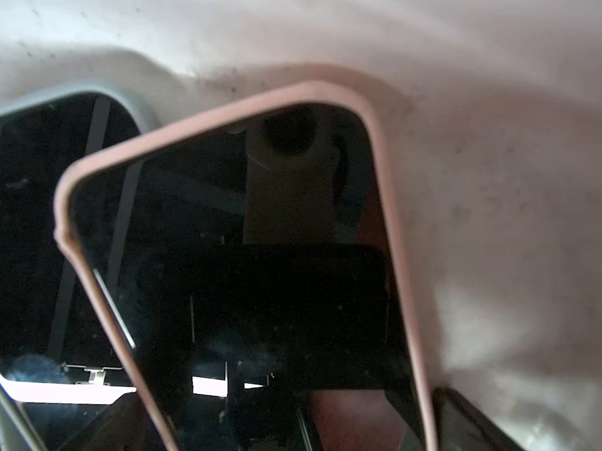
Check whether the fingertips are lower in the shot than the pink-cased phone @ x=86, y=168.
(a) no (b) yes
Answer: b
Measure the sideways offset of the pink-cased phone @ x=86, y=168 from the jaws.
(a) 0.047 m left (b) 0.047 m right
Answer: a
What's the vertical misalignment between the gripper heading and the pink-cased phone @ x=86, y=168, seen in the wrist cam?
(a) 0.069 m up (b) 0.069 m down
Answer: a
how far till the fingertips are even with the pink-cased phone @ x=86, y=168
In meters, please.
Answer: 0.008 m.
